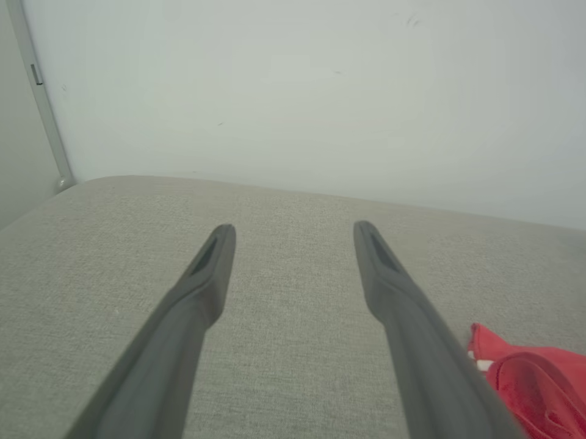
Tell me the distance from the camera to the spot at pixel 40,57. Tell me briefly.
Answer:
Somewhere near 555 mm.
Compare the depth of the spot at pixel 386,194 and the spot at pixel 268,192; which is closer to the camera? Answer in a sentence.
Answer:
The spot at pixel 268,192 is closer to the camera.
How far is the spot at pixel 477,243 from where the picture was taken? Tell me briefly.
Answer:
Approximately 370 mm.
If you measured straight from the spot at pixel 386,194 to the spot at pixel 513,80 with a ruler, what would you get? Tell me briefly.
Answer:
About 303 mm.
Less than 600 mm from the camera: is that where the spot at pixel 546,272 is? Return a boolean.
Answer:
true
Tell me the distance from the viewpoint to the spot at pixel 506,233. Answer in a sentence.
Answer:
It's 405 mm away.
